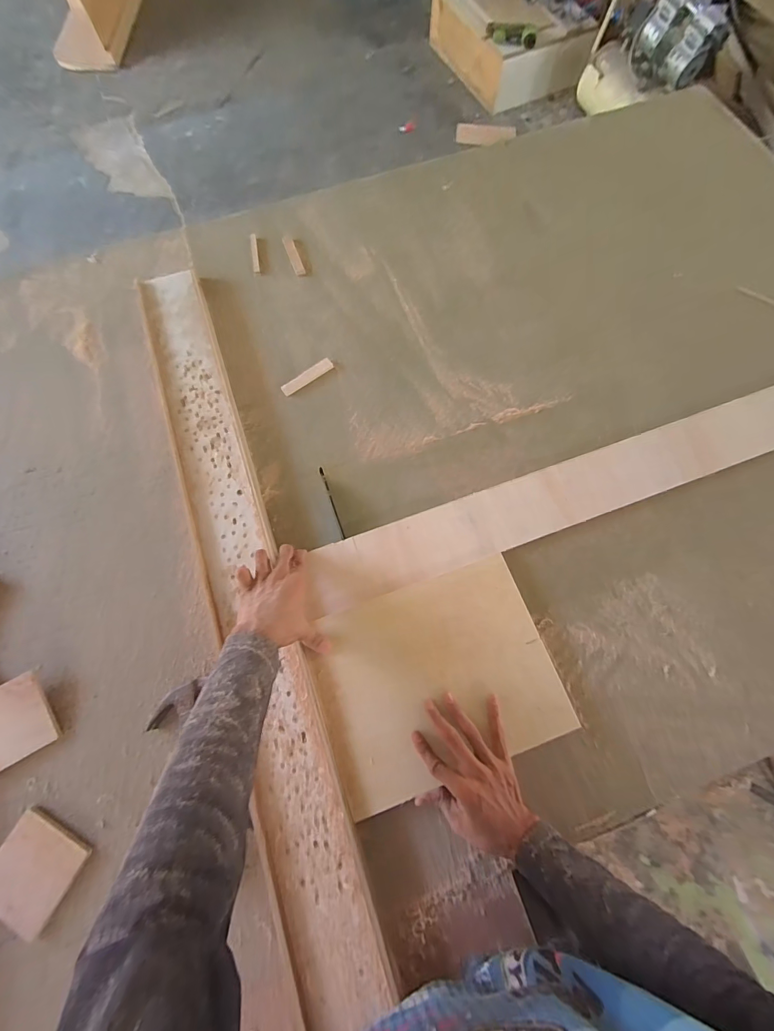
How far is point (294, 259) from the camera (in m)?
0.797
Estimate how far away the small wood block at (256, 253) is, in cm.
80.1
